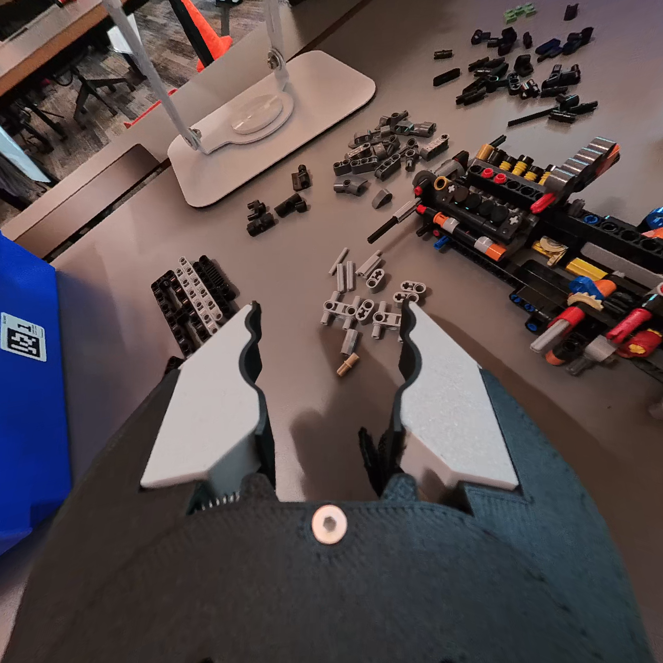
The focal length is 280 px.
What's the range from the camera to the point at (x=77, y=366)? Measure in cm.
23.9 centimetres.
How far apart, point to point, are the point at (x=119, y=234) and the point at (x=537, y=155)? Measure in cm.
39.5 centimetres.
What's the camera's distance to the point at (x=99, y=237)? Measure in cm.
31.7 centimetres.
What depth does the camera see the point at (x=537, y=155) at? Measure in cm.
19.3 centimetres.
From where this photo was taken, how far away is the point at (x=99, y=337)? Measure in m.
0.246 metres.
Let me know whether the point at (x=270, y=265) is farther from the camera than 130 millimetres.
Yes.
